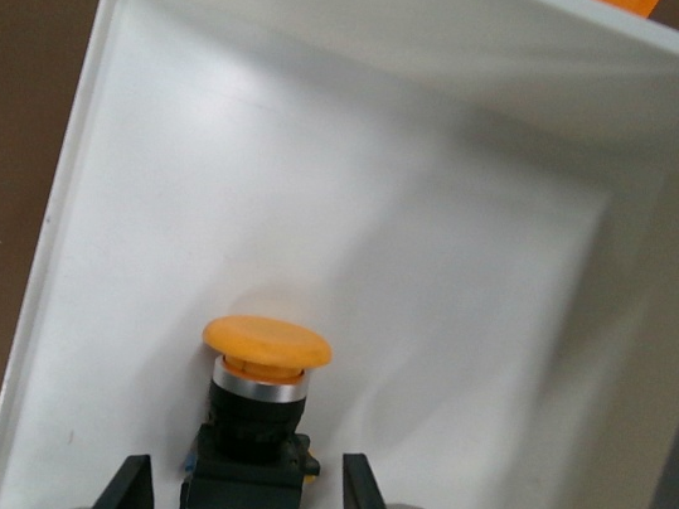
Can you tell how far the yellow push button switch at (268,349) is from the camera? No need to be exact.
About 131 mm
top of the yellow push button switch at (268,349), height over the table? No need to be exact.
About 248 mm
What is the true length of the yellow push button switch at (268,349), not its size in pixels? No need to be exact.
About 36 mm
